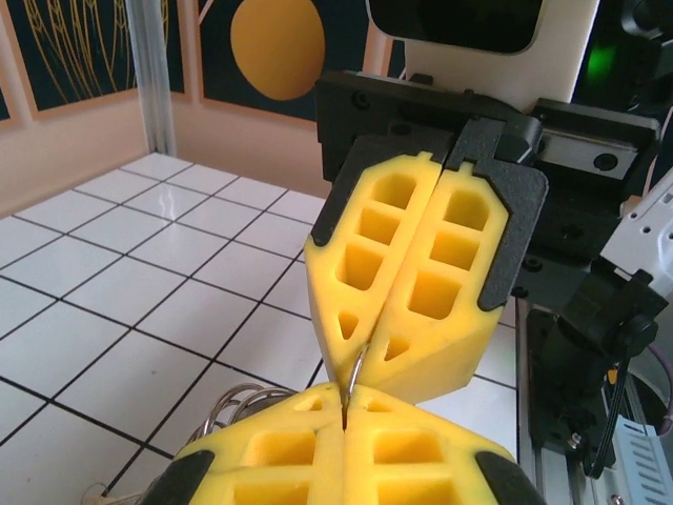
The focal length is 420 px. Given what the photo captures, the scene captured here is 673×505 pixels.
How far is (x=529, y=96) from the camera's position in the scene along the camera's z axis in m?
0.123

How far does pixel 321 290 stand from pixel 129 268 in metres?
0.489

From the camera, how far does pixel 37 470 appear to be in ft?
1.029

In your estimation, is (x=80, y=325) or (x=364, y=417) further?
(x=80, y=325)

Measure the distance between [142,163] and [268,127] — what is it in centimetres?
24.5

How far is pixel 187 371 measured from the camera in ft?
1.323

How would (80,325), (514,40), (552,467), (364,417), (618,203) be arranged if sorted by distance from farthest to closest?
1. (80,325)
2. (552,467)
3. (618,203)
4. (514,40)
5. (364,417)

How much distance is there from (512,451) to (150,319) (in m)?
0.386

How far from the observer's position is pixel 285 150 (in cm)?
79.0

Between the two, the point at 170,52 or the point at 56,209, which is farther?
the point at 170,52

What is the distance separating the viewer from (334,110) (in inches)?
5.46

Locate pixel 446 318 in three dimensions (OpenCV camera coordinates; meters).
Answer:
(0.026, 0.014, 0.095)

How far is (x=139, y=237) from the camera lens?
1.899ft

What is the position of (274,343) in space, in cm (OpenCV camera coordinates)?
(-6.4, 9.5, 44.7)

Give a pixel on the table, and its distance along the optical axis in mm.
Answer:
(158,195), 683 mm

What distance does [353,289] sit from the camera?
0.101 m

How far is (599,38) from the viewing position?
0.180m

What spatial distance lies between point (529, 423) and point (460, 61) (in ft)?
1.258
